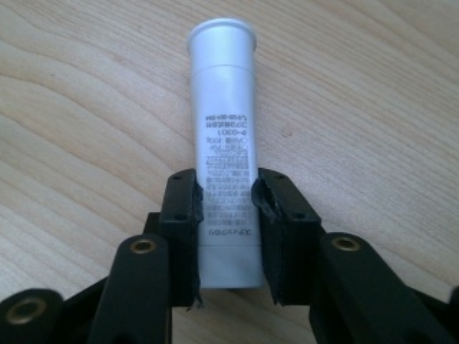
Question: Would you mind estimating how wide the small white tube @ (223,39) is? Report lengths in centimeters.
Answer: 1.5cm

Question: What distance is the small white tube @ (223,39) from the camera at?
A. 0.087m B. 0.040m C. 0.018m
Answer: A.

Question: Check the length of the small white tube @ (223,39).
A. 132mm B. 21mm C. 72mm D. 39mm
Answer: C.

